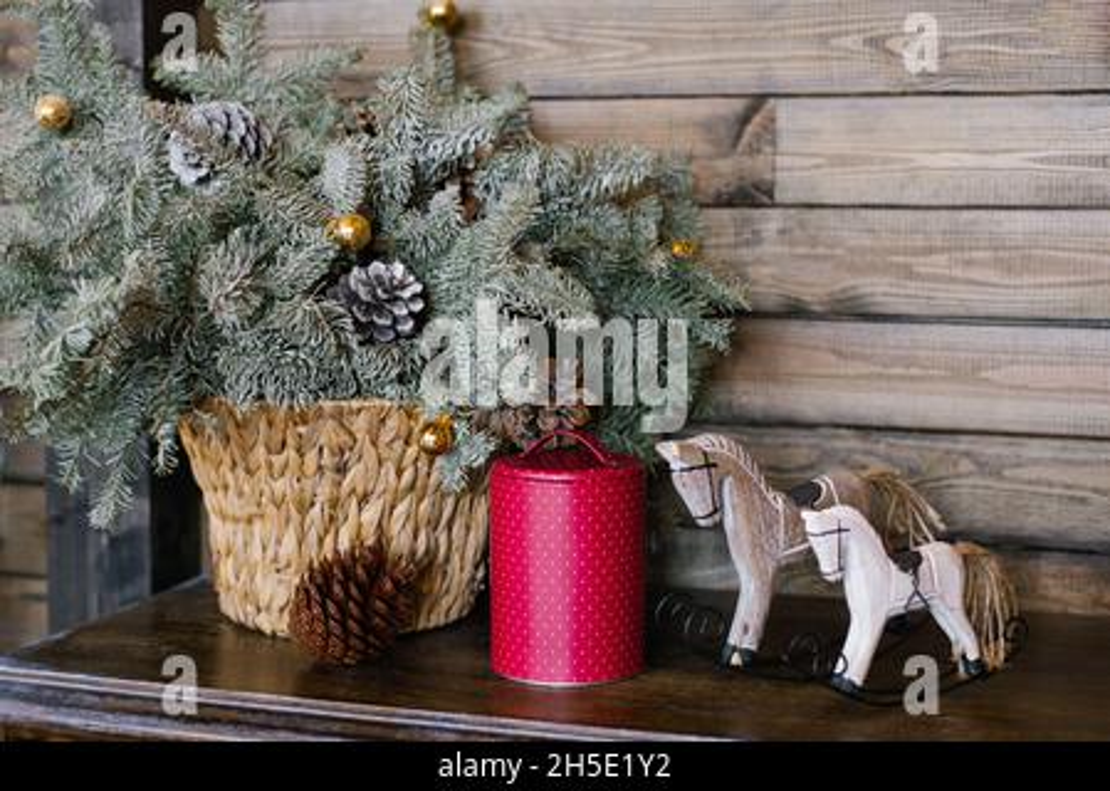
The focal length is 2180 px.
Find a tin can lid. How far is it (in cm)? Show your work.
Location: (567, 461)
Opposite edges: (498, 461), (639, 461)
Size in pixels = 639 - 498 = 141 px
Actual size ≈ 11.9 cm
Depth = focal length * actual size / size in pixels = 2180 * 11.9 / 141 = 184.0 cm
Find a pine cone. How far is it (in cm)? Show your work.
Location: (352, 606)
Opposite edges: (295, 641), (411, 567)
Size in pixels = sqrt((411 - 295)^2 + (641 - 567)^2) = 138 px
Actual size ≈ 11.7 cm
Depth = focal length * actual size / size in pixels = 2180 * 11.7 / 138 = 184.8 cm
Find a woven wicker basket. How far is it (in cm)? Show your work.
Location: (330, 505)
Opposite edges: (194, 470), (485, 540)
Size in pixels = sqrt((485 - 194)^2 + (540 - 470)^2) = 299 px
Actual size ≈ 26.3 cm
Depth = focal length * actual size / size in pixels = 2180 * 26.3 / 299 = 191.8 cm
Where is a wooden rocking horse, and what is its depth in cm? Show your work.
Location: (779, 520)
Opposite edges: (690, 512), (943, 522)
Size in pixels = sqrt((943 - 690)^2 + (522 - 512)^2) = 253 px
Actual size ≈ 21.4 cm
Depth = focal length * actual size / size in pixels = 2180 * 21.4 / 253 = 184.4 cm
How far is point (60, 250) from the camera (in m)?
1.855
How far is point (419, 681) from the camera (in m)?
1.822
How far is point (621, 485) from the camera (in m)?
1.807
